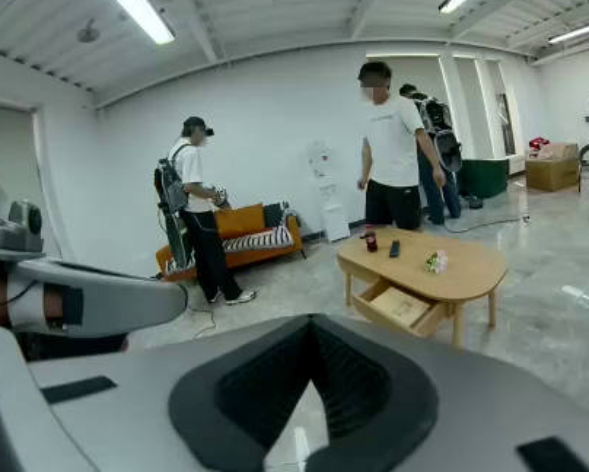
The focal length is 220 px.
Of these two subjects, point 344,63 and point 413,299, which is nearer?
point 413,299

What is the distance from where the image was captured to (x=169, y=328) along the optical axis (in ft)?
6.130

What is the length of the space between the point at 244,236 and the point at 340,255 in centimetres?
165.3

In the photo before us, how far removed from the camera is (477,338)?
35.54 inches

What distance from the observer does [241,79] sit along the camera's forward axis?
2.586 meters

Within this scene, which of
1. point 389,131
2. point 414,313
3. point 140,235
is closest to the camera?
point 414,313

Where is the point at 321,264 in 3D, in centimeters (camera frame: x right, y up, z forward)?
(28.6, -30.8, 237.0)

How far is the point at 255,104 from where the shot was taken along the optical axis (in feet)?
8.843

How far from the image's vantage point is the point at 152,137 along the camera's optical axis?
2.699m

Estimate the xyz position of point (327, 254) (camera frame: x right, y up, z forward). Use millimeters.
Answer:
(380, -217, 2575)

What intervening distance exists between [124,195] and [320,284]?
303.1 centimetres

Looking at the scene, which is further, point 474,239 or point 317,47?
point 317,47

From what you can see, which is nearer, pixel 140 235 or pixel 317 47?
pixel 317 47

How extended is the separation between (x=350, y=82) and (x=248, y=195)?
2.218 metres

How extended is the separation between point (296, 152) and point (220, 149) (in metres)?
1.042

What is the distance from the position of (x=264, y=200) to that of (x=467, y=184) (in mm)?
3012

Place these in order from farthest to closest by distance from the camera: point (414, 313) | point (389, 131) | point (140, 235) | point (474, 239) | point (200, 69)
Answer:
point (140, 235) → point (200, 69) → point (474, 239) → point (389, 131) → point (414, 313)

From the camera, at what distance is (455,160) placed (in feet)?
6.529

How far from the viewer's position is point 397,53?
259.7 cm

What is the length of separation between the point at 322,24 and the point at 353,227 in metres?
2.969

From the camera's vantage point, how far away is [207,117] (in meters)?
2.699

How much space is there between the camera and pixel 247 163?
114.21 inches

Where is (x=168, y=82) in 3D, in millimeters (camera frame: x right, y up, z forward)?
(-1854, 2116, 2514)
